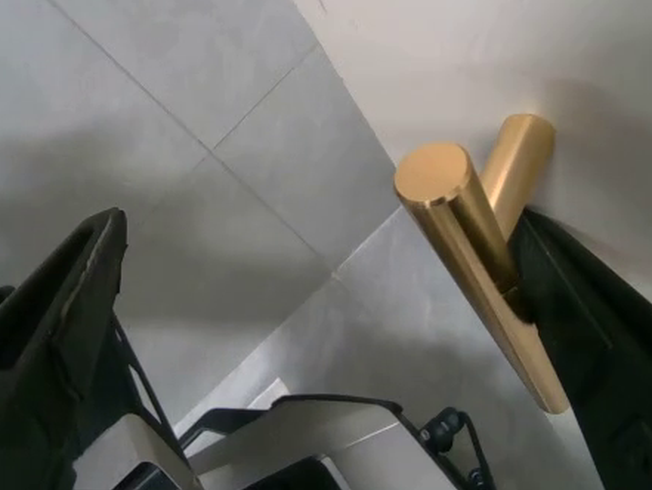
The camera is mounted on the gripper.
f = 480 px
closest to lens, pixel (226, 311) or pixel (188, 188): Pixel (188, 188)
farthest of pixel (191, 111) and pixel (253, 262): Pixel (253, 262)
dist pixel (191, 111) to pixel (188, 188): 4 inches
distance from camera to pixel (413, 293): 34 inches
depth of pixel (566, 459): 26 inches
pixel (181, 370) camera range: 35 inches
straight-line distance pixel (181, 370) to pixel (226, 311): 6 inches
